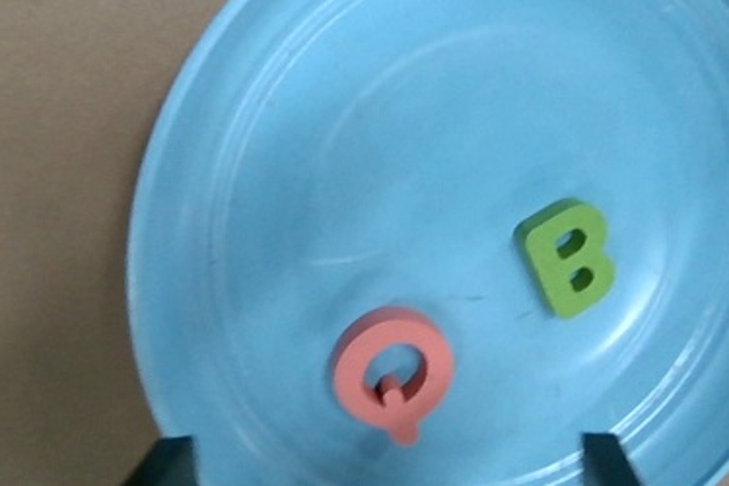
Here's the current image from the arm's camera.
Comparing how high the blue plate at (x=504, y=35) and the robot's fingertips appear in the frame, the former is higher.
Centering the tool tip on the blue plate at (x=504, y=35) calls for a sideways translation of 3 cm to the right.
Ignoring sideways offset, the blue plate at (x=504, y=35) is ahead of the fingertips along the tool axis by 5 cm.
